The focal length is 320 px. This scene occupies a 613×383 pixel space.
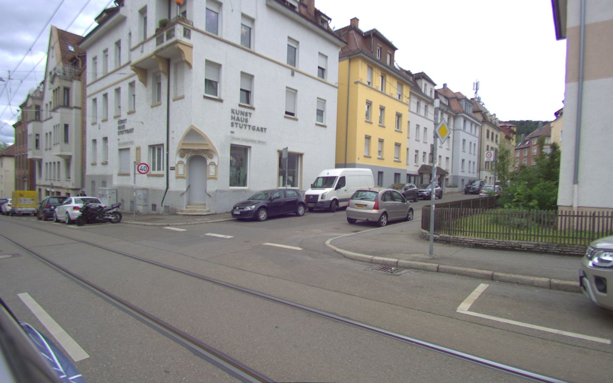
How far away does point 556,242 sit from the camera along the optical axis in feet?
22.0

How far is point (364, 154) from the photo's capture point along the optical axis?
91.7 ft

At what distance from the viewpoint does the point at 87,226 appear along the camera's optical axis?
15.7 metres

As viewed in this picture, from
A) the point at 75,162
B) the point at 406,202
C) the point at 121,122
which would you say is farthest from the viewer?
the point at 75,162

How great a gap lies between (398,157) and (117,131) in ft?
83.5

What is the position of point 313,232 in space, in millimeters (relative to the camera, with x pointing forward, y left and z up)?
(11372, -413, -1464)

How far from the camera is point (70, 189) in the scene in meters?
29.7

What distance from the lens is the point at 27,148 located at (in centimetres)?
3781

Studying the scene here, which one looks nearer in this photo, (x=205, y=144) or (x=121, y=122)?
(x=205, y=144)

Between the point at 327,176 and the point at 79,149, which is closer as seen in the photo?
the point at 327,176

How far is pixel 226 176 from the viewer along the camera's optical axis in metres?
17.5

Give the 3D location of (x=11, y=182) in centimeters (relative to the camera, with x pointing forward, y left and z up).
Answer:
(5679, 5180, 146)

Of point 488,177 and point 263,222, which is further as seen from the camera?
point 488,177

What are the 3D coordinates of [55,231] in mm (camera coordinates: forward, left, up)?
(13526, 10466, -1712)

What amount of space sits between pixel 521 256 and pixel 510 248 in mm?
678

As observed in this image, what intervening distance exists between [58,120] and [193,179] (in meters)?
20.8

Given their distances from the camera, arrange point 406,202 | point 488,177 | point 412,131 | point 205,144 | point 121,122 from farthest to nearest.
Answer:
point 488,177
point 412,131
point 121,122
point 205,144
point 406,202

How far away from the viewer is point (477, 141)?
5416cm

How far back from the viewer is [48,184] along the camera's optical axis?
1386 inches

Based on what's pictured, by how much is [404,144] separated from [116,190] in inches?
1060

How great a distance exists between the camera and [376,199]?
12567mm

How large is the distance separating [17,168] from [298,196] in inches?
2107

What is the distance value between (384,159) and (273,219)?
17827mm
